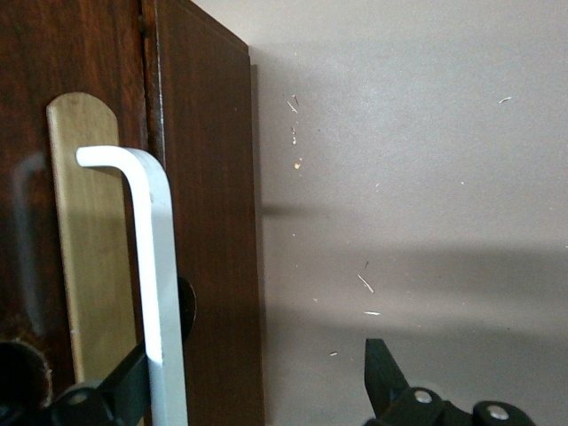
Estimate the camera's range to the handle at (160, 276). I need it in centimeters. 12.6
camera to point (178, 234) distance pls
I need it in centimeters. 17.8
